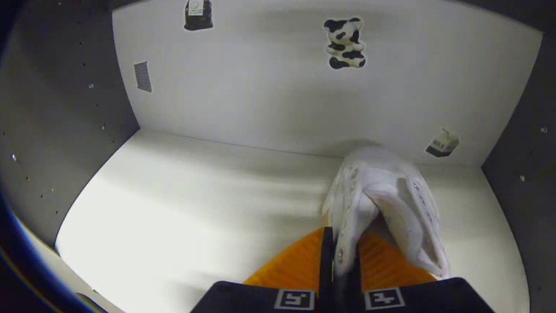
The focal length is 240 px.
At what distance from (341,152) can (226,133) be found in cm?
13.4

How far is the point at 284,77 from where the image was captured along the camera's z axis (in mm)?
197

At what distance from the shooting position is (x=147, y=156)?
0.272 meters

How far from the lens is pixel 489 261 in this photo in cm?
12.2

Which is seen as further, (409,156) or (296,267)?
(409,156)

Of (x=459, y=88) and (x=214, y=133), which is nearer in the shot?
(x=459, y=88)

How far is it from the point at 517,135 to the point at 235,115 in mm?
309

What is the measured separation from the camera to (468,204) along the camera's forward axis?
17.8 centimetres

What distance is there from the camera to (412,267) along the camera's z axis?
0.280 ft

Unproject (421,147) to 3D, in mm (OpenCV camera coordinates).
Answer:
(152, -7, 212)

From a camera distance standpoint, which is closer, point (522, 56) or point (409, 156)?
point (522, 56)

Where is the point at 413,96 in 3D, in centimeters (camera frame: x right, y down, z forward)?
(12.0, -5.9, 17.4)

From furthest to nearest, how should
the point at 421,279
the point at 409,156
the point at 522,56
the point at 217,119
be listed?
1. the point at 217,119
2. the point at 409,156
3. the point at 522,56
4. the point at 421,279

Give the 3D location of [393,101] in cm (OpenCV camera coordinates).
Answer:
(10.3, -5.6, 18.4)

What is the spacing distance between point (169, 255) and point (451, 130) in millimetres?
307

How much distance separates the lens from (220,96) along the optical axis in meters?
0.230

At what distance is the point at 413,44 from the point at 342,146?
0.452ft

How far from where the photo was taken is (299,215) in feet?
0.668

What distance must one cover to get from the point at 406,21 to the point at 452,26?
1.66 inches

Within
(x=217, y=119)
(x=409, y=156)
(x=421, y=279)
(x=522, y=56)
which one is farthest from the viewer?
(x=217, y=119)

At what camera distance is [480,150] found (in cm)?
19.2

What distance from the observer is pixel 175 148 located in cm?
28.2

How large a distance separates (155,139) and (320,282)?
0.300m
